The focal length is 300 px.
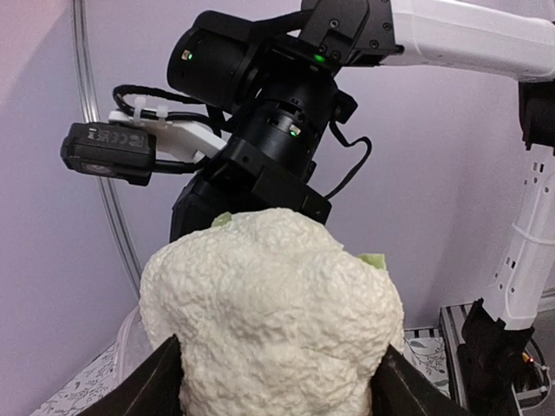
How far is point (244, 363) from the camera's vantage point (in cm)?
7.0

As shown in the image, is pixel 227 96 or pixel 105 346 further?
pixel 105 346

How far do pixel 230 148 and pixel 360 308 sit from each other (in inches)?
3.63

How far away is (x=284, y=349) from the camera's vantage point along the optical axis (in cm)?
6.9

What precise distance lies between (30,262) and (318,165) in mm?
605

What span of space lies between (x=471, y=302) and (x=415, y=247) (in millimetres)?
191

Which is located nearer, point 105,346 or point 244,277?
point 244,277

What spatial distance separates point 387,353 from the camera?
78 mm

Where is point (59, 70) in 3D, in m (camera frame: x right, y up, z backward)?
(-0.527, 0.327, -0.539)

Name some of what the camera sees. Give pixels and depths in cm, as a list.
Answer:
- cauliflower (269, 295): 7.4 cm

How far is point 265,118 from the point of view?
7.09 inches

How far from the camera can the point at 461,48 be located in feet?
0.56

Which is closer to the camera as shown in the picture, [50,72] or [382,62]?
[382,62]

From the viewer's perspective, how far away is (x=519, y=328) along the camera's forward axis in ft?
0.70

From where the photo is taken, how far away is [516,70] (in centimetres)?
17.2

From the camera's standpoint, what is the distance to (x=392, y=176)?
467 mm

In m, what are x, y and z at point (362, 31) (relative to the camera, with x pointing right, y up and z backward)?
(0.057, 0.114, -0.167)

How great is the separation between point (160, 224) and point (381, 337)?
65.6 centimetres
